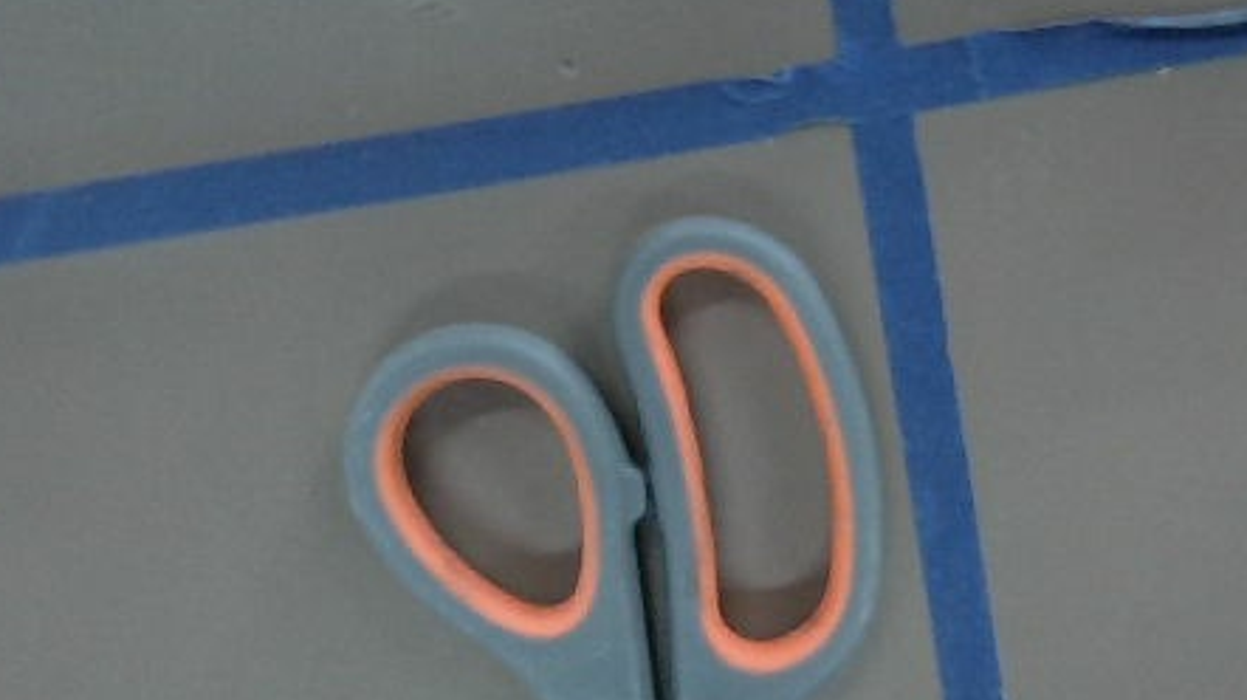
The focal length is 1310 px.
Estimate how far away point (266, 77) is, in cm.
19.6
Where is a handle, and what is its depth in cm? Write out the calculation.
Pixel: (737, 692)
Endpoints: (666, 571), (881, 544)
Size in pixels = sqrt((881 - 666)^2 + (571 - 544)^2) = 217 px
Physical size ≈ 3.4 cm
Depth = focal length * physical size / size in pixels = 1310 * 3.4 / 217 = 20.5 cm
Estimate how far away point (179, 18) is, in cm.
19.4
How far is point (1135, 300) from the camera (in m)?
0.20
